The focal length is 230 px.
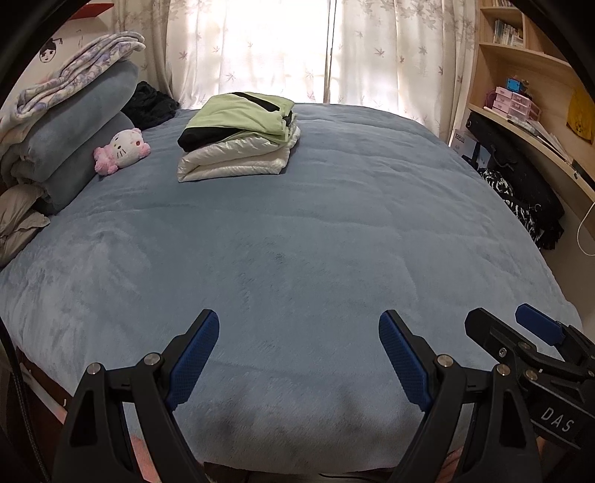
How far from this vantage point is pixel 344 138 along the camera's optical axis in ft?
1.979

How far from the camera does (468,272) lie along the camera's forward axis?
0.918 feet

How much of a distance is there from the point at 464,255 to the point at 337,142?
1.461 feet

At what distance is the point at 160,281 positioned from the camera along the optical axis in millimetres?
275

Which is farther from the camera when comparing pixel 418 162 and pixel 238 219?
pixel 418 162

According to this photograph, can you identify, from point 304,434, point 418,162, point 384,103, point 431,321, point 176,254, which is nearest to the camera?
point 304,434

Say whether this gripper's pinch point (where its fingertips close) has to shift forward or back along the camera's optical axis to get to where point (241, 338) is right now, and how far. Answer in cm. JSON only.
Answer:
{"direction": "forward", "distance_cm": 8.8}

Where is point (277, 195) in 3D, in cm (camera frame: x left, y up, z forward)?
(3.4, 10.3, 40.7)

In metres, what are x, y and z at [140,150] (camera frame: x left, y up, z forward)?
(0.549, 0.358, 0.609)

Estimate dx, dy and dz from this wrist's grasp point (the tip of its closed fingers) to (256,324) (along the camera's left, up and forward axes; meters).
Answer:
(0.043, -0.042, 0.101)

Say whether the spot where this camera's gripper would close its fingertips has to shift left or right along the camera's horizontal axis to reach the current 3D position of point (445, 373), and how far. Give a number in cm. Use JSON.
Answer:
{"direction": "right", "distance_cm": 5.4}

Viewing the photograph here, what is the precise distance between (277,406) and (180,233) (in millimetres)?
297

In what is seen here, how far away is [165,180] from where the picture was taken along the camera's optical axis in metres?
0.481

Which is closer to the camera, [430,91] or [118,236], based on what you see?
[118,236]

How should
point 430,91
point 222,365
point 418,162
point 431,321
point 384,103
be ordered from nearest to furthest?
point 222,365 < point 431,321 < point 418,162 < point 430,91 < point 384,103

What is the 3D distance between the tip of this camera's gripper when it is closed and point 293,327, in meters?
0.110

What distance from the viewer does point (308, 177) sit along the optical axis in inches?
17.79

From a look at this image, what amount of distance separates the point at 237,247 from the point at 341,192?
0.714 ft

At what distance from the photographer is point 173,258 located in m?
0.303

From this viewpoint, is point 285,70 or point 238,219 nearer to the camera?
point 238,219

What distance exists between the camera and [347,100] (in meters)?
1.163

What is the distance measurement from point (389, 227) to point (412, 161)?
31.4 centimetres

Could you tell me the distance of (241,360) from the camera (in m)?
0.200

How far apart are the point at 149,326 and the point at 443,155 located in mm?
907

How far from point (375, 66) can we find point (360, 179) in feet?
3.672

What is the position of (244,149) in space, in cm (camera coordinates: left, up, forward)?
(11.4, 22.8, 46.3)

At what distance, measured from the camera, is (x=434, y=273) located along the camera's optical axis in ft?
0.919
